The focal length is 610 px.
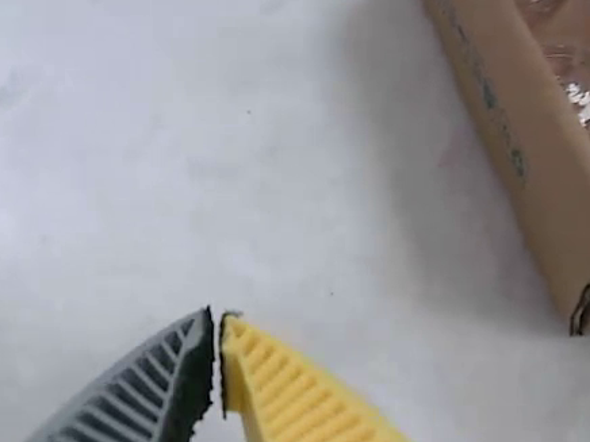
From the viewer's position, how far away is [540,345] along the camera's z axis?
0.653ft

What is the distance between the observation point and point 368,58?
26.9 cm

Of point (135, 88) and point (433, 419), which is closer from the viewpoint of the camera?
point (433, 419)

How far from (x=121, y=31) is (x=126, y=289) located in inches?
5.48

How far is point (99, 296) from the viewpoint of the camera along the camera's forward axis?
21.9cm

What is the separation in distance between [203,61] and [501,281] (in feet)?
0.53

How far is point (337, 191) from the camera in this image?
237 mm

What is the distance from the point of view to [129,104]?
26.7cm

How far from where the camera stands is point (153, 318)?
0.21 m

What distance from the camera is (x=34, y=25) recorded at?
303 millimetres

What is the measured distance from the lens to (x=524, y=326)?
0.653 ft

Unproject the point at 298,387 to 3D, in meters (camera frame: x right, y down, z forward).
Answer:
(0.001, 0.031, 0.112)

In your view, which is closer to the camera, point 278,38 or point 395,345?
point 395,345

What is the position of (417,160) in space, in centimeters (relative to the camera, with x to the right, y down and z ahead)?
(4.7, -2.3, 24.0)

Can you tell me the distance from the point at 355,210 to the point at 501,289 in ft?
0.19

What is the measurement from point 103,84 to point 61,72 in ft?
0.08

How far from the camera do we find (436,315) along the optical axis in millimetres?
206

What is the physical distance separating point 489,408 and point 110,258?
0.462ft

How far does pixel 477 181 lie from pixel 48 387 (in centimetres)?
17.0

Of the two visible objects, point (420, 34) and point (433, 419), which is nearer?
point (433, 419)

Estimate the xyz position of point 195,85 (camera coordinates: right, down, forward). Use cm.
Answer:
(-4.4, -6.0, 27.1)
